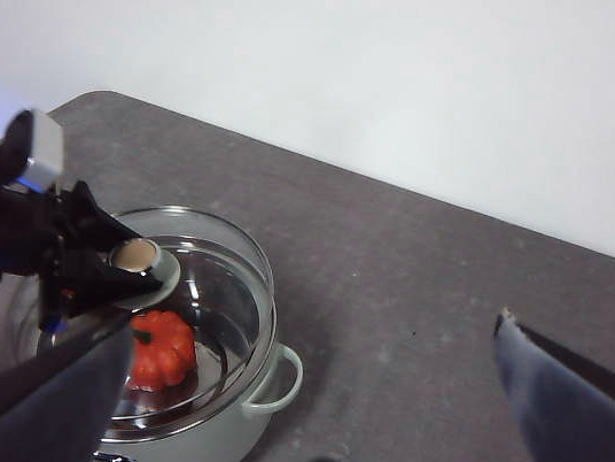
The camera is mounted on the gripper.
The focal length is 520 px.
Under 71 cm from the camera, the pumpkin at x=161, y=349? Yes
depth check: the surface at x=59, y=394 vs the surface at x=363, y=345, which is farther The surface at x=363, y=345
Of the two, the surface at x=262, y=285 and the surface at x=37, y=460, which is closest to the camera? The surface at x=37, y=460
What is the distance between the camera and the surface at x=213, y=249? 56.5 cm
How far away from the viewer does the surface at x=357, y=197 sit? 87.0 cm
